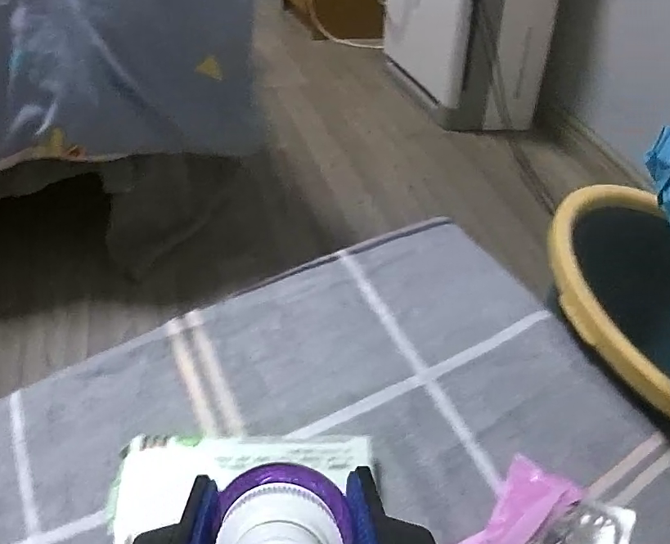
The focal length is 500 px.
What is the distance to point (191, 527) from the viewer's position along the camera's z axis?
0.283 ft

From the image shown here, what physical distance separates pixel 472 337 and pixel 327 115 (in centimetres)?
83.8

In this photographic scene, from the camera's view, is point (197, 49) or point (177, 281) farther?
point (177, 281)

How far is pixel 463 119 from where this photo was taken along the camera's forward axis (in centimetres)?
103.0

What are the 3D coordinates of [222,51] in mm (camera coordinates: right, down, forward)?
(-124, -262, 542)

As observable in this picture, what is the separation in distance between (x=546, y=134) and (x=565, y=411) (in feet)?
3.20

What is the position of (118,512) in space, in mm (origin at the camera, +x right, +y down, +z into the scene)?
(-107, 117, 212)

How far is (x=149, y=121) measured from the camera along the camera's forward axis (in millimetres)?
546

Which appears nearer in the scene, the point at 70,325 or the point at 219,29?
the point at 219,29

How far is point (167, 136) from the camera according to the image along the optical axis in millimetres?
568

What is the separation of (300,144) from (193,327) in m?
0.71

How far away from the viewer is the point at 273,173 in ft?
2.88

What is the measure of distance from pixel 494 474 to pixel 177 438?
0.18 m

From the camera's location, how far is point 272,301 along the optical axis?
337 mm

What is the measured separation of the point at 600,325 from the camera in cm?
29.3

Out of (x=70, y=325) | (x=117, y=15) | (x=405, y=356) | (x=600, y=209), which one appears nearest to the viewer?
(x=405, y=356)

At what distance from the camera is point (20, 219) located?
0.78 meters

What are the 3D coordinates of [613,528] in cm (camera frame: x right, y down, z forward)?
(15.9, 13.1, 22.1)

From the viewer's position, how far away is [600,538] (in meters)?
0.22

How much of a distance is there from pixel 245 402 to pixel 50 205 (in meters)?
0.73

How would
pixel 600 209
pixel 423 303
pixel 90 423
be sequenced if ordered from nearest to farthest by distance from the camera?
pixel 90 423 < pixel 423 303 < pixel 600 209

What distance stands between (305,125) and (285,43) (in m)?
0.58

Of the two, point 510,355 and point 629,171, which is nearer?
point 510,355
